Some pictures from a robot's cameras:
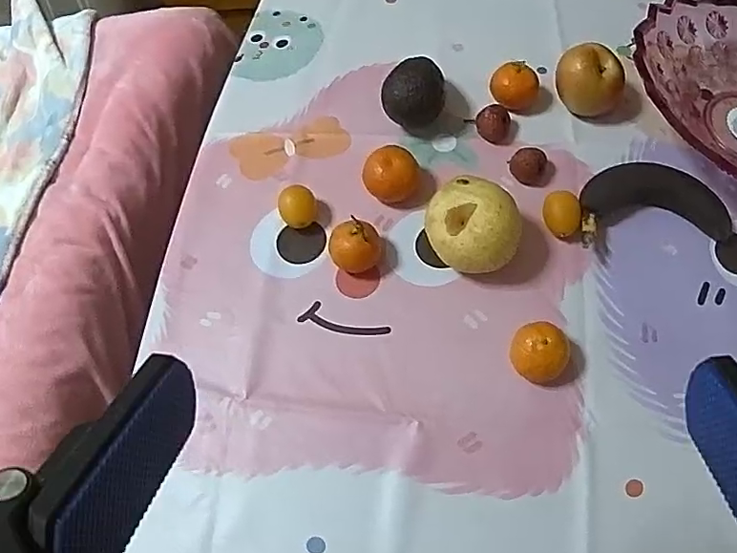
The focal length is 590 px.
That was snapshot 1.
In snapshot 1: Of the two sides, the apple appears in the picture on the right.
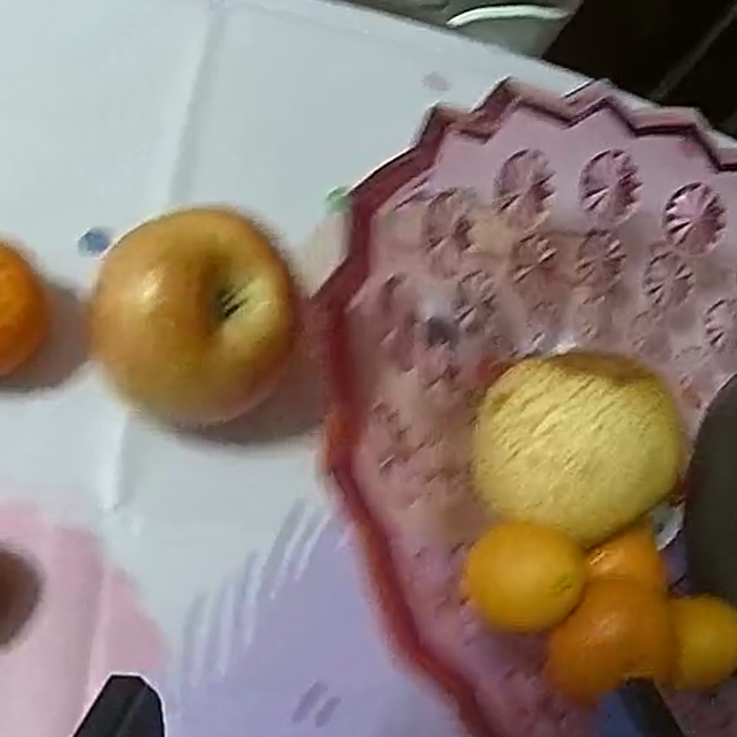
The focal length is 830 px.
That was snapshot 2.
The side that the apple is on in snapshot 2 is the left.
